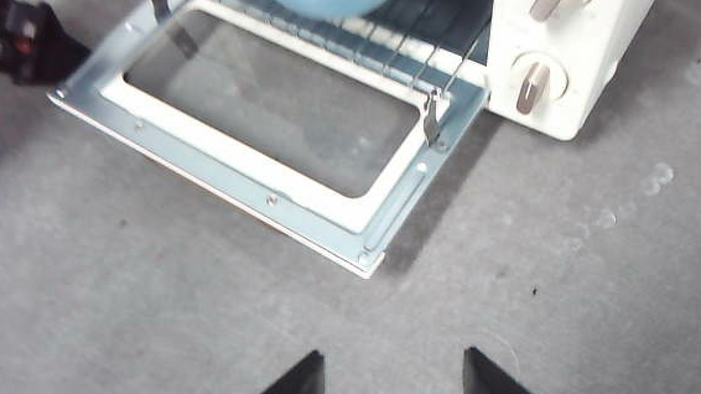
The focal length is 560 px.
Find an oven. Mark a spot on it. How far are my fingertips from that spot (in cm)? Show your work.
Where the fingertips would meet: pixel (395, 367), depth ≈ 12.3 cm
Oven: pixel (320, 124), depth ≈ 44.7 cm
Forward = object depth - fingertip depth = 44.7 - 12.3 = 32.4 cm
Right of the fingertips ≈ -5.8 cm
Down from the fingertips ≈ -11.7 cm
Total distance = sqrt(forward^2 + right^2 + down^2) = sqrt(32.4^2 + (-5.8)^2 + (-11.7)^2) = 34.9 cm
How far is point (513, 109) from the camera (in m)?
0.391
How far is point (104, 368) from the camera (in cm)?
37.1
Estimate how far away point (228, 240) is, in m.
0.406
